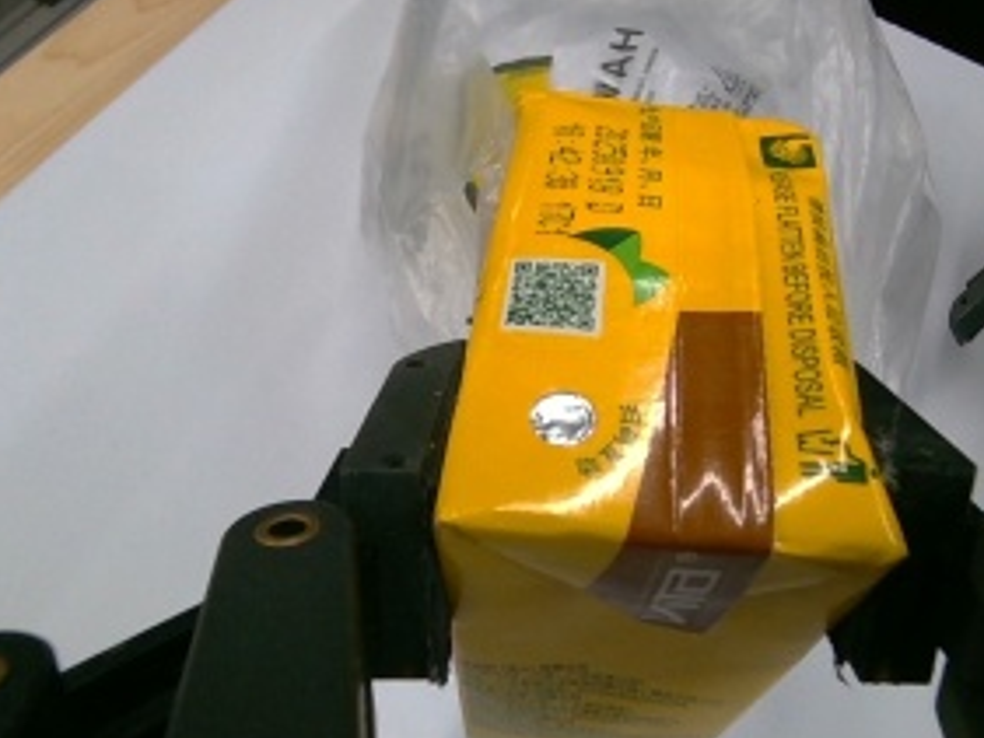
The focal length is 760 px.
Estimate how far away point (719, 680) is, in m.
0.096
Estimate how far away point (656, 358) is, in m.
0.079
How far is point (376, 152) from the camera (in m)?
0.279
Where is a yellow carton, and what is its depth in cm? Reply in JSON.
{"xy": [670, 529], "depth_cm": 7.0}
